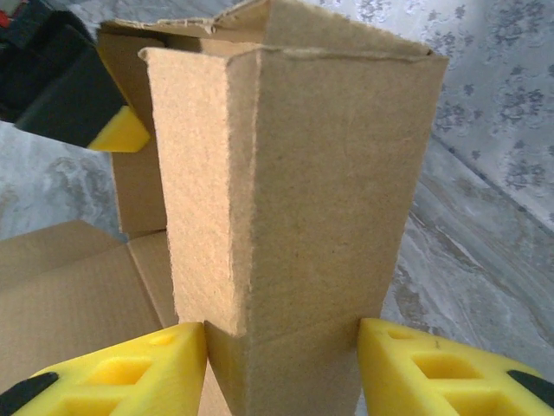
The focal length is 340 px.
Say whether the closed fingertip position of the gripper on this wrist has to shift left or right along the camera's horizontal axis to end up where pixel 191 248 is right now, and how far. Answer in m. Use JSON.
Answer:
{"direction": "left", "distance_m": 0.024}

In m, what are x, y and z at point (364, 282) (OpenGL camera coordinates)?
(0.022, -0.019, -0.085)

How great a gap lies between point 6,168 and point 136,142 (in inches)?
10.59

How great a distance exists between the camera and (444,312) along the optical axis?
13.56 inches

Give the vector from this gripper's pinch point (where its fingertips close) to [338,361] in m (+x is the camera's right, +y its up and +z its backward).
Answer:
(0.016, -0.008, -0.002)

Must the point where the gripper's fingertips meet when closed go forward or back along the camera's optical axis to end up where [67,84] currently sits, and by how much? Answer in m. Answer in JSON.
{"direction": "forward", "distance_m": 0.084}

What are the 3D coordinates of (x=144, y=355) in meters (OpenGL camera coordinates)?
(-0.029, -0.031, -0.071)

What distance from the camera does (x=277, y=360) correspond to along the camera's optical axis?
0.08 meters

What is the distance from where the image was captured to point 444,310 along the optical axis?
0.34 meters

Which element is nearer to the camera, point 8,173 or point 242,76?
point 242,76

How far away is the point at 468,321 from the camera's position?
13.45 inches

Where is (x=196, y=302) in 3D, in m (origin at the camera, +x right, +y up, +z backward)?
(-0.023, -0.027, -0.096)

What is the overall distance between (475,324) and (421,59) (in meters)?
0.36

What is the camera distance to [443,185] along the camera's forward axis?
1.414 ft

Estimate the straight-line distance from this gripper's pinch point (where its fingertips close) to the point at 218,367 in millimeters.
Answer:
19

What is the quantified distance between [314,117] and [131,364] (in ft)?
0.21

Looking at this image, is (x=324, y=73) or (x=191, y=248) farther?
(x=191, y=248)

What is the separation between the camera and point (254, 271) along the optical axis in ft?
0.21

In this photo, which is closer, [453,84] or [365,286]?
[365,286]

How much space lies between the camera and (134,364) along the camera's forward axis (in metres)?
0.07

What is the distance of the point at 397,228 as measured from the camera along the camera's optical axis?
0.08 m

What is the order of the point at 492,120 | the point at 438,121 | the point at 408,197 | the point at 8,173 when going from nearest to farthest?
1. the point at 408,197
2. the point at 8,173
3. the point at 492,120
4. the point at 438,121

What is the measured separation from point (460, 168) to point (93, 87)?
1.427 ft

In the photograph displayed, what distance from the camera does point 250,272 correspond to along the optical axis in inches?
2.54

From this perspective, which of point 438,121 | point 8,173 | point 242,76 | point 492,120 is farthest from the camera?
point 438,121

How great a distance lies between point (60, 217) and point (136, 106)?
218mm
